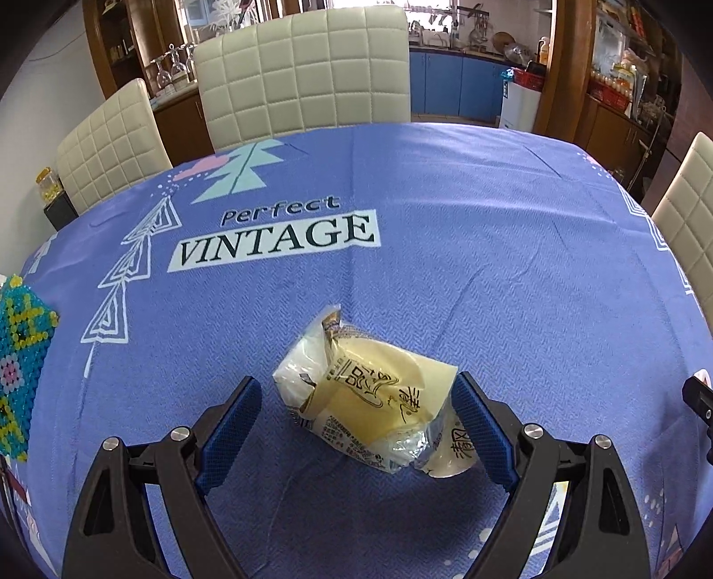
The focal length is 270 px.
**Question:** Looking at this photo, would you say the spot at pixel x=479, y=248 is nearer to the camera than the spot at pixel x=280, y=514?
**Answer:** No

**Question:** Work out how far the spot at pixel x=222, y=271 is from the camera's viewpoint. Roughly is fine. Tell me briefly.
**Answer:** Around 0.17 metres.

**Question:** From where the camera sits, does the spot at pixel x=282, y=267 lie nearer than the spot at pixel x=480, y=184?
**Answer:** Yes

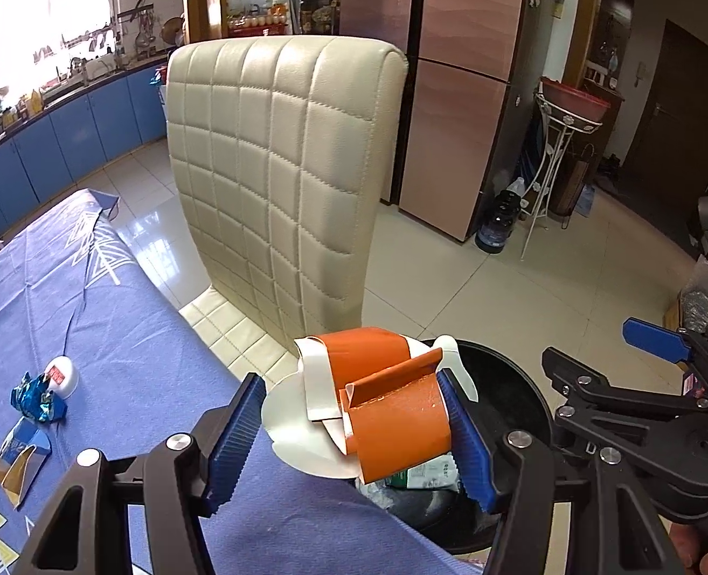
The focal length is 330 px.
**Question:** Looking at this photo, would you say the spot at pixel x=627, y=370 is nearer to the camera than the spot at pixel x=215, y=391?
**Answer:** No

**Question:** Work out how far the spot at pixel x=149, y=345 is from the camera's viewpoint. Roughly is fine. Tell me briefly.
**Answer:** Around 0.24 metres.

**Question:** From where the camera sits, does the spot at pixel x=293, y=114 lie nearer than the spot at pixel x=150, y=151?
**Answer:** Yes

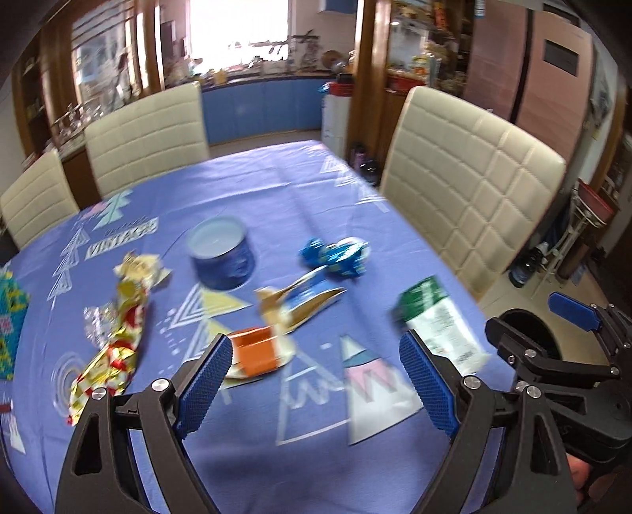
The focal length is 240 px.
**Question:** Looking at this photo, would you say the spot at pixel x=206, y=392 is nearer to the camera than the spot at pixel x=167, y=254?
**Answer:** Yes

**Question:** Work out how far the spot at pixel x=187, y=242 is from the camera's viewpoint. Roughly is fine. Tell me briefly.
**Answer:** Around 0.24 metres.

**Question:** From where the camera sits, does the spot at pixel x=254, y=350 lie nearer than the spot at pixel x=422, y=349?
**Answer:** No

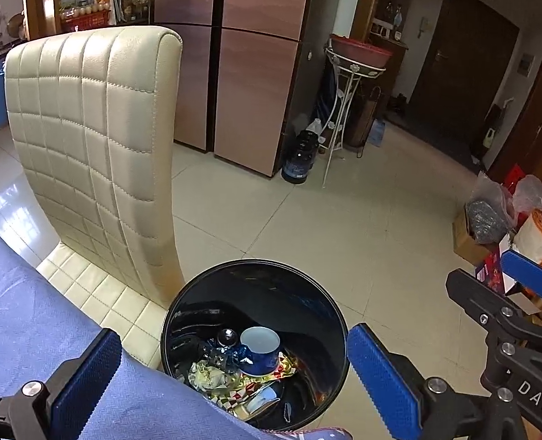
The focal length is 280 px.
**Question:** Looking at this photo, would you say the spot at pixel x=265, y=15 is nearer to the camera than the spot at pixel x=243, y=108?
**Answer:** Yes

**Question:** Work out how far the spot at pixel x=399, y=228 is from the camera's viewpoint. Roughly is fine. Tell me briefly.
**Answer:** Around 1.57 metres.

**Question:** From where the camera sits, does the spot at pixel x=306, y=340 lie nearer than the spot at pixel x=418, y=108?
**Answer:** Yes

